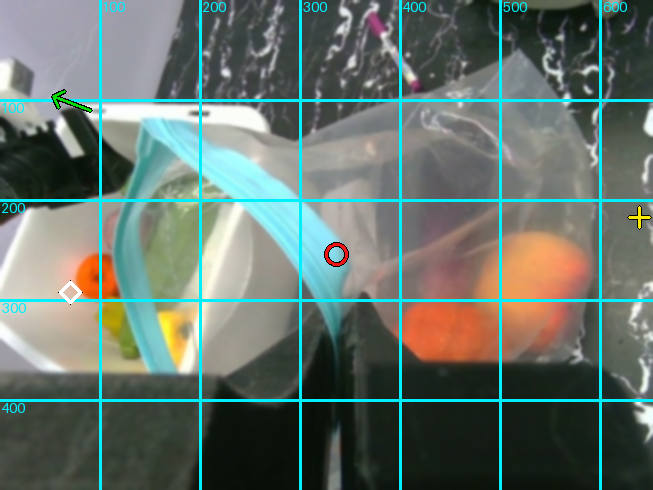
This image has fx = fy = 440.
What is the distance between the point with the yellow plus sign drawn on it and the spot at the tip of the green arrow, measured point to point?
About 80.1cm
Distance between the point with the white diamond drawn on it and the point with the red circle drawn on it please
About 67.3cm
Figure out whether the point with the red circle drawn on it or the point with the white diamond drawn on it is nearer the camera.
The point with the red circle drawn on it
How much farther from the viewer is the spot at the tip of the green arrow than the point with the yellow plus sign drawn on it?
About 38.1cm
